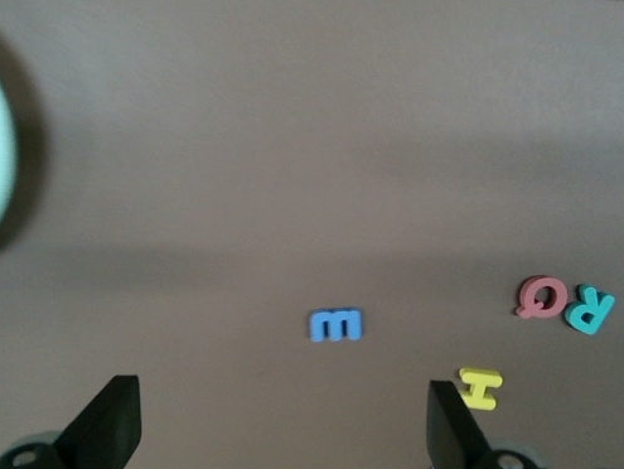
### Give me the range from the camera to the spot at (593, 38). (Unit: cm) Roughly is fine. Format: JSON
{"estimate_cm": 33}

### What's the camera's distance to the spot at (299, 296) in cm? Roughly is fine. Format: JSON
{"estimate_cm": 37}

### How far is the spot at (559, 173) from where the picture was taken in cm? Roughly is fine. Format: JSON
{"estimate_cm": 35}

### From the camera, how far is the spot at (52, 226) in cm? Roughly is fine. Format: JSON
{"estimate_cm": 36}

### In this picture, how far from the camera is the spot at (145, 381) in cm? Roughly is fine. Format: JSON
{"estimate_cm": 39}

